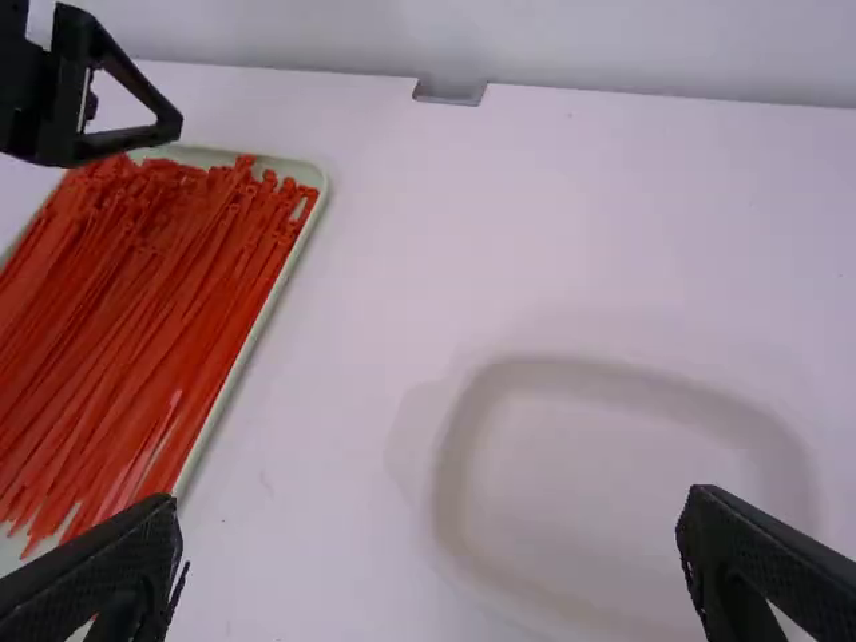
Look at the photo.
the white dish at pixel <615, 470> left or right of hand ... right
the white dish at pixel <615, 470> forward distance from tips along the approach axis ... 0.16 metres
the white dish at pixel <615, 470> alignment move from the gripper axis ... right by 0.11 metres and down by 0.13 metres
